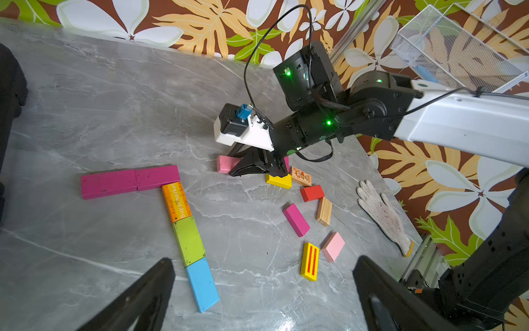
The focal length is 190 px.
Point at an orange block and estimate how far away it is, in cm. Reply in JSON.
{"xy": [176, 201], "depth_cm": 29.0}
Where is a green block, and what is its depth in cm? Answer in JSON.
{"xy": [189, 240], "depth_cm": 27.4}
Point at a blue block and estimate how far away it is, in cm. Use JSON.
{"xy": [201, 283], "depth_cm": 25.8}
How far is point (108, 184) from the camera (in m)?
0.26
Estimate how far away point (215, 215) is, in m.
0.32
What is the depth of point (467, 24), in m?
0.51
